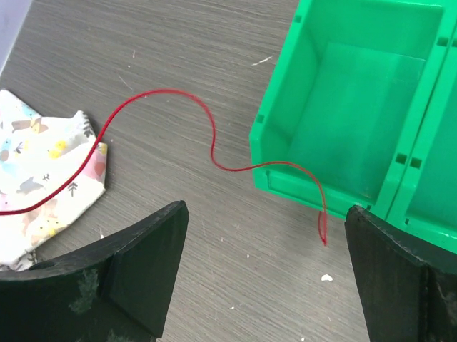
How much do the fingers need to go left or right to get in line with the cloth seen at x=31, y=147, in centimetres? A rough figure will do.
left: 32
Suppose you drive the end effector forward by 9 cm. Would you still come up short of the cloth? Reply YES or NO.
YES
